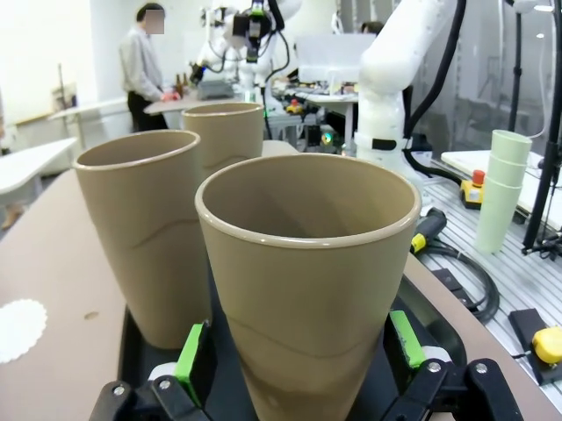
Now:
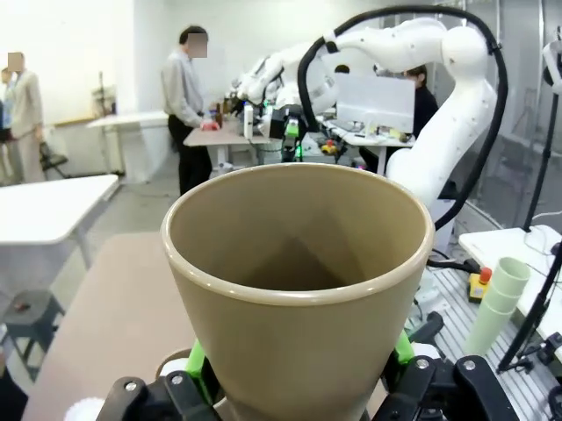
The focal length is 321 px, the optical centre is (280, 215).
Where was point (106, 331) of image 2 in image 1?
[49, 235]
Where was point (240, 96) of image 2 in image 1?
[199, 63]
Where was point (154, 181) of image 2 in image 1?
hidden
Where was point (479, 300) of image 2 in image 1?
[477, 205]
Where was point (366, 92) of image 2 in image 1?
[327, 50]
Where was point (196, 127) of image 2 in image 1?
[156, 100]
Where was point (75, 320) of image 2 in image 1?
[17, 233]
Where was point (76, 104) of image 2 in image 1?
[37, 104]
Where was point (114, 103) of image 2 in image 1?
[74, 97]
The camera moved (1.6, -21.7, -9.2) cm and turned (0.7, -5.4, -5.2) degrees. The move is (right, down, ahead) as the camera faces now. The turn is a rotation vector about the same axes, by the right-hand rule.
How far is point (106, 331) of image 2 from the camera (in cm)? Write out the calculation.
Match in image 1: (49, 235)
Lens distortion: too large to triangulate
Depth ≈ 52.8 cm
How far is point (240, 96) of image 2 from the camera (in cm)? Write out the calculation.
Match in image 1: (199, 63)
Lens distortion: too large to triangulate
Depth ≈ 207.8 cm
